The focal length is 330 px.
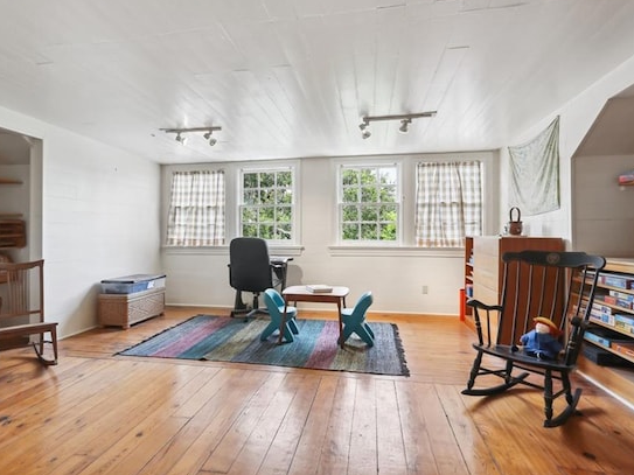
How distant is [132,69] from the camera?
2208 millimetres

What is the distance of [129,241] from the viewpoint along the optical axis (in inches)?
178

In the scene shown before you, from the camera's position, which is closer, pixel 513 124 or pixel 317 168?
pixel 513 124

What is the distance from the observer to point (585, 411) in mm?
2169

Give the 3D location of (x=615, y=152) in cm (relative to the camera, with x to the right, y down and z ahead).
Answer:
(240, -69, 275)

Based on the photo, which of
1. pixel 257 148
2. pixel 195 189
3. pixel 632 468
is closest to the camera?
pixel 632 468

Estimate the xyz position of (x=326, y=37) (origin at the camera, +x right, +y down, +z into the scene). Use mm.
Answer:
(49, -1127, 1867)

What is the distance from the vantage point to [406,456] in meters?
1.69

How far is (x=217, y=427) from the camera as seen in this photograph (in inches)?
74.8

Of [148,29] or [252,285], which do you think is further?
[252,285]

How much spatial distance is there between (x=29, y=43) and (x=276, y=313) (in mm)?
2771

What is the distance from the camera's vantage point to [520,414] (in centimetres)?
210

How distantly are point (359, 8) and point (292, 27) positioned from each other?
0.37 meters

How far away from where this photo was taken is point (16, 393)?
2238 mm

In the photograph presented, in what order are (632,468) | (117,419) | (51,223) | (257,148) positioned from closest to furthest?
1. (632,468)
2. (117,419)
3. (51,223)
4. (257,148)

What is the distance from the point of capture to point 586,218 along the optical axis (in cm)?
281

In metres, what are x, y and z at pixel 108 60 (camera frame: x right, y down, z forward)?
(-1.35, -1.14, 2.08)

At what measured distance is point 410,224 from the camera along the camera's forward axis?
15.6 ft

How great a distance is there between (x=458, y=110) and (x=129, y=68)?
8.78ft

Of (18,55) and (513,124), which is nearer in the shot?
(18,55)

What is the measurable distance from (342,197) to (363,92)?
242 centimetres

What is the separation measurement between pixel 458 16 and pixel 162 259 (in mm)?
4969

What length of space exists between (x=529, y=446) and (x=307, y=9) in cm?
252
